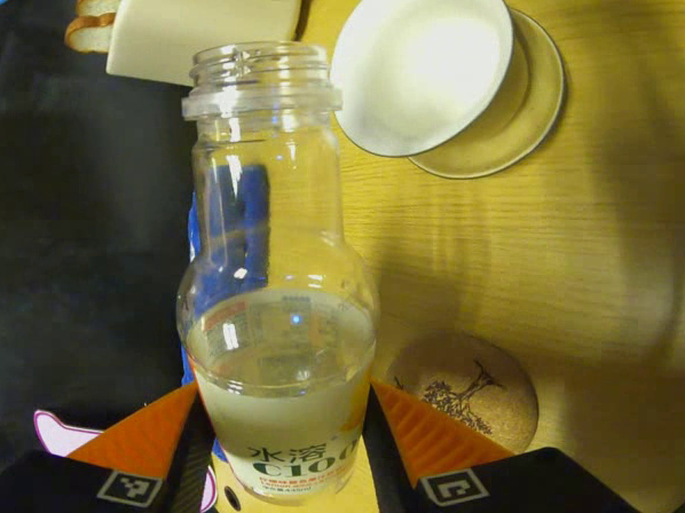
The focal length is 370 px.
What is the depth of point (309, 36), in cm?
27.1
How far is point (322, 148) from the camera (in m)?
0.087
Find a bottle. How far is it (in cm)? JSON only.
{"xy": [276, 296], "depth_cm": 8.9}
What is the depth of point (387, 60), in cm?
13.6
